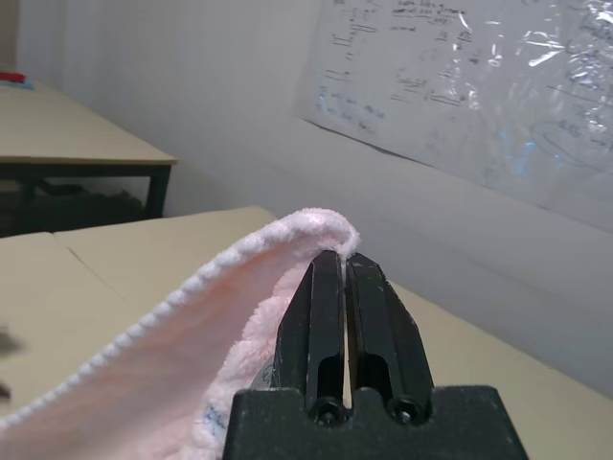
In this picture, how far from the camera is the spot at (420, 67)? approx. 116.1 cm
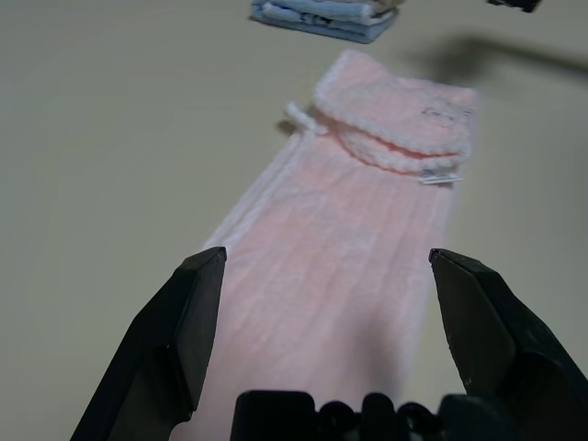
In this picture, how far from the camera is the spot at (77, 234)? approx. 22.8 cm
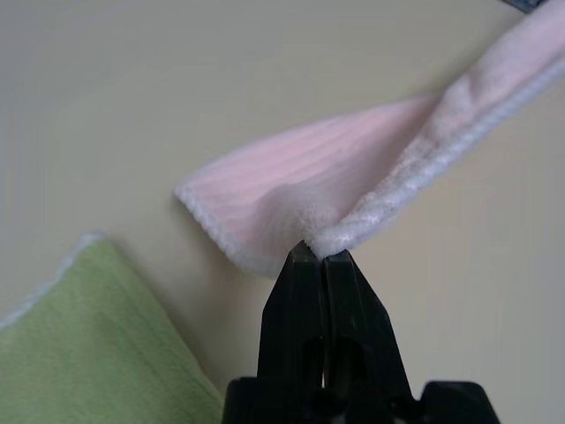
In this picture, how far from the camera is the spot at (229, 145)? approx. 32.2 cm
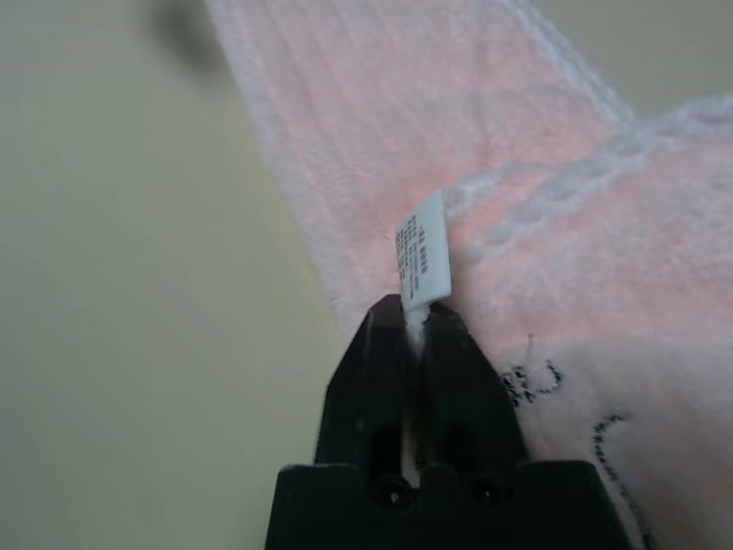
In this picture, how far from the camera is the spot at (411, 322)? approx. 11.0 cm
